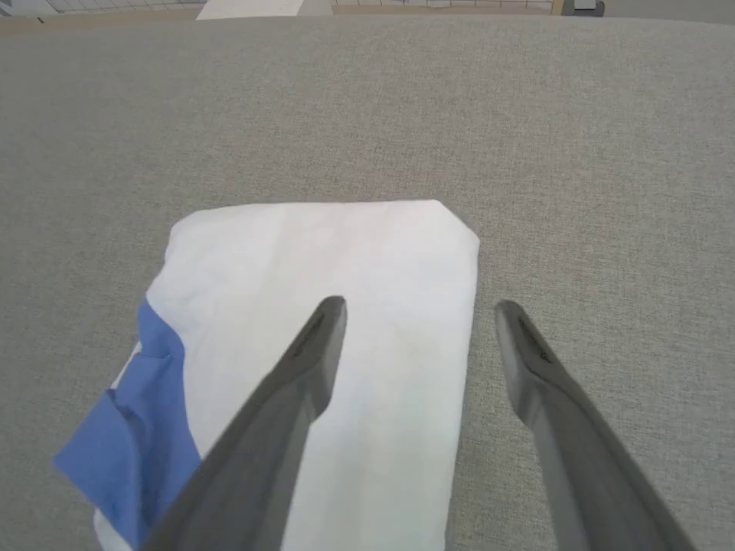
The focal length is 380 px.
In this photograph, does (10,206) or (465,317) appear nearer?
(465,317)

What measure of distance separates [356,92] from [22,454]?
0.31m

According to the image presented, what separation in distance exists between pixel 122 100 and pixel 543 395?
1.264ft

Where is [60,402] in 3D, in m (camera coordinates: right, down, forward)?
(-0.178, 0.074, 0.232)

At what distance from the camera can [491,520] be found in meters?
0.16

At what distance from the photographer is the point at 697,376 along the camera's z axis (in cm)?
16.0

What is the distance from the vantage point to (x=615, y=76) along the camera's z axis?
0.784 ft

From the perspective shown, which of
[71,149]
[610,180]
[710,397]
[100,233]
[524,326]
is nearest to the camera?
[524,326]

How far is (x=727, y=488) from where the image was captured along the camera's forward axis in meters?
0.14

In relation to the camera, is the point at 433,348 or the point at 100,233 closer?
the point at 433,348

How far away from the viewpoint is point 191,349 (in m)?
0.19

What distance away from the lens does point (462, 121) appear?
0.24m

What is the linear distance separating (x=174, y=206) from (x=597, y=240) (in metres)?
0.26

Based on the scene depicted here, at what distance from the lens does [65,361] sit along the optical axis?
0.785 feet

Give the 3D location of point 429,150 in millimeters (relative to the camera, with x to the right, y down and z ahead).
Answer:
(40, -79, 237)

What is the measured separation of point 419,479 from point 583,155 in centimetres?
20.1

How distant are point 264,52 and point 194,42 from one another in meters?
0.08

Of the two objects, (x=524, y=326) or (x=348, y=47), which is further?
(x=348, y=47)

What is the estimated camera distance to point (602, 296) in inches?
7.14

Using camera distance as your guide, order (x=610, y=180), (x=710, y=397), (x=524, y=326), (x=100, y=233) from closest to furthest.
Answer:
1. (x=524, y=326)
2. (x=710, y=397)
3. (x=610, y=180)
4. (x=100, y=233)

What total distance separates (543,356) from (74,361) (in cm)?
26.6

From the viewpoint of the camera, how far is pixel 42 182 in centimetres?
30.7

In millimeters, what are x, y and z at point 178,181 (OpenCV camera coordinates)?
(-128, -64, 270)
